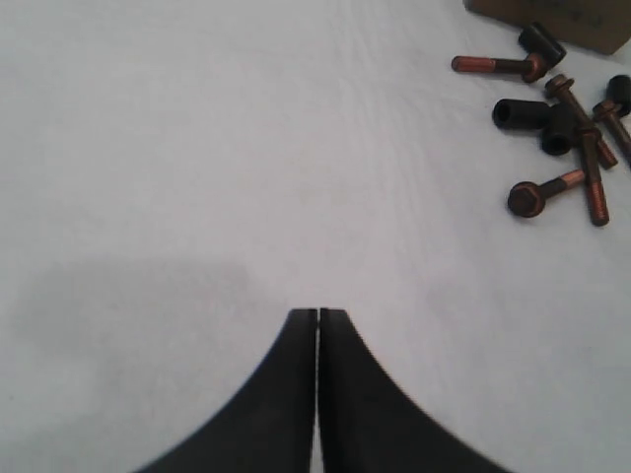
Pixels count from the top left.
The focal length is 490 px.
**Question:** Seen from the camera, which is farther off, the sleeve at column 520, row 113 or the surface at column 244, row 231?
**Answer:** Probably the sleeve at column 520, row 113.

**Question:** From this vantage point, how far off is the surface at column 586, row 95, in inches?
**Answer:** 14.9 in or so.

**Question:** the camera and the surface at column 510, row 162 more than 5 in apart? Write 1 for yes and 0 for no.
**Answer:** 1

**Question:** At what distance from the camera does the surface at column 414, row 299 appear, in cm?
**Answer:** That's 22.7 cm.

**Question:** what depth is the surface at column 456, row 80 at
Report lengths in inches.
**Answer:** It's 13.0 in away.

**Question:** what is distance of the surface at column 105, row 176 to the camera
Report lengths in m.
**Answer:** Maybe 0.204 m.

